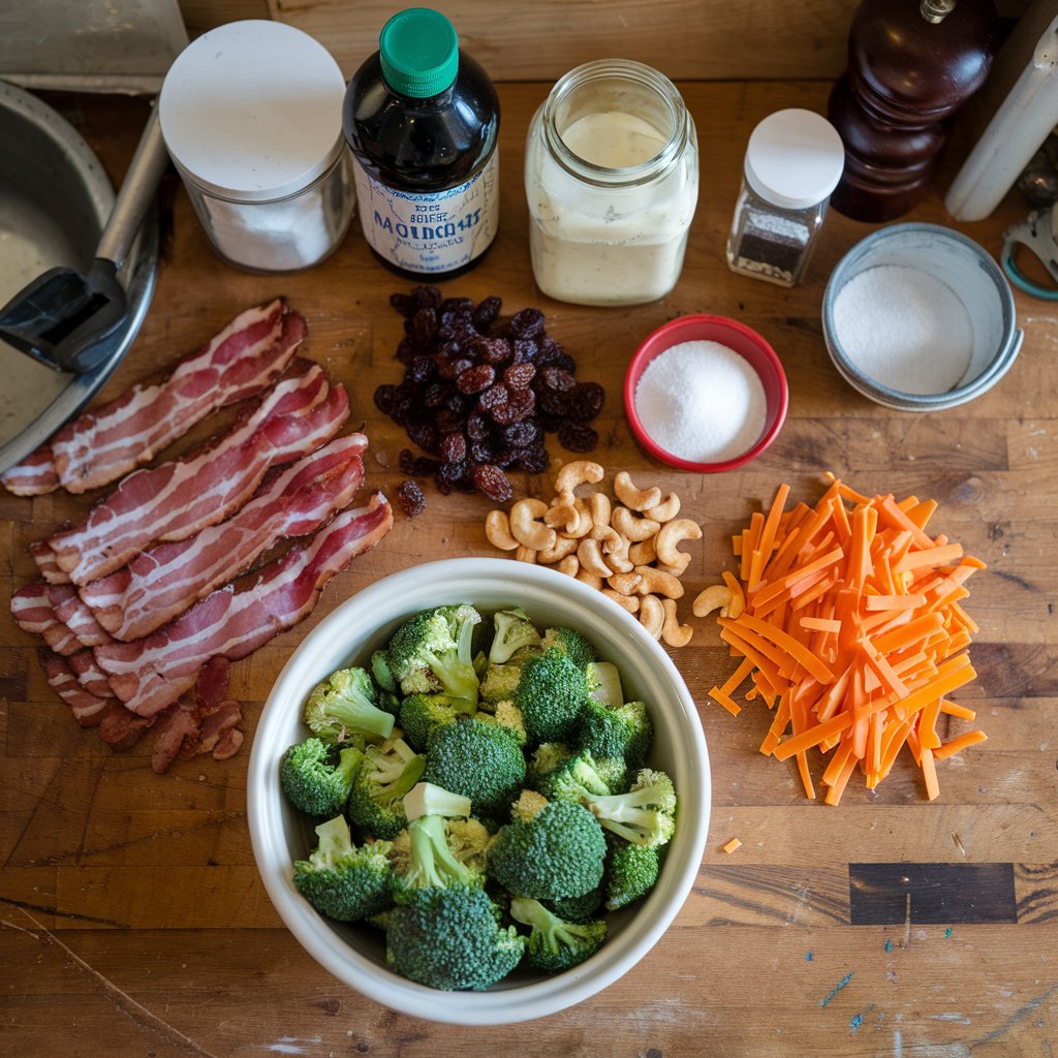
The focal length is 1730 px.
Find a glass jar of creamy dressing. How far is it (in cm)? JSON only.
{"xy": [610, 184], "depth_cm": 78.6}
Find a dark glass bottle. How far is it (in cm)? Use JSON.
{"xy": [424, 149], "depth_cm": 78.2}
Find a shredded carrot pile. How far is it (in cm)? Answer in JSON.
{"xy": [851, 634], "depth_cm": 80.5}
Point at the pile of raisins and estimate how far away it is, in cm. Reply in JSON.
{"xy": [483, 393], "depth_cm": 84.0}
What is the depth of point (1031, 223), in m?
0.87
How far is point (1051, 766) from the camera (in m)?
0.83
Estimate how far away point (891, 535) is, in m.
0.83
